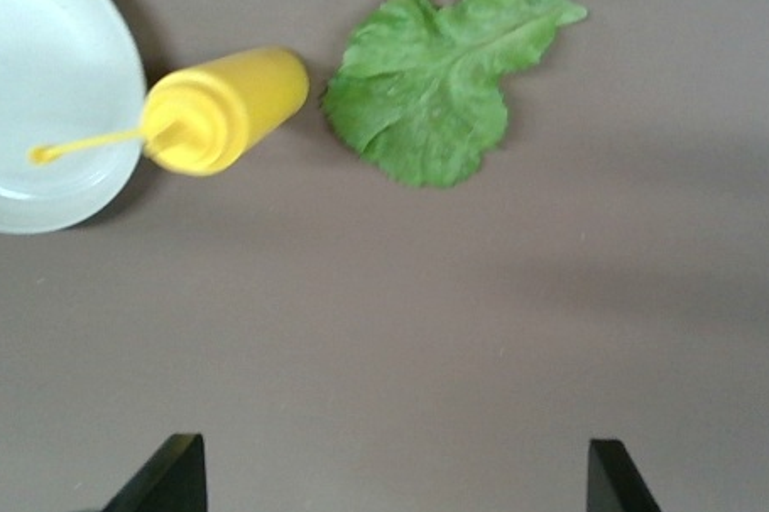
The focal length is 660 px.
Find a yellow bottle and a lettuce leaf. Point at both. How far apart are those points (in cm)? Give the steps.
Yellow bottle: at (222, 108), depth: about 28.8 cm
Lettuce leaf: at (438, 78), depth: about 40.7 cm
Offset across the image: about 10.2 cm
Depth offset = 40.7 - 28.8 = 11.9 cm
Distance = sqrt(offset across the image^2 + depth offset^2) = sqrt(10.2^2 + 11.9^2) = 15.7 cm
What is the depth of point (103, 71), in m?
0.422
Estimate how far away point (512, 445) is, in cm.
51.3
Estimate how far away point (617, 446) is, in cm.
13.9
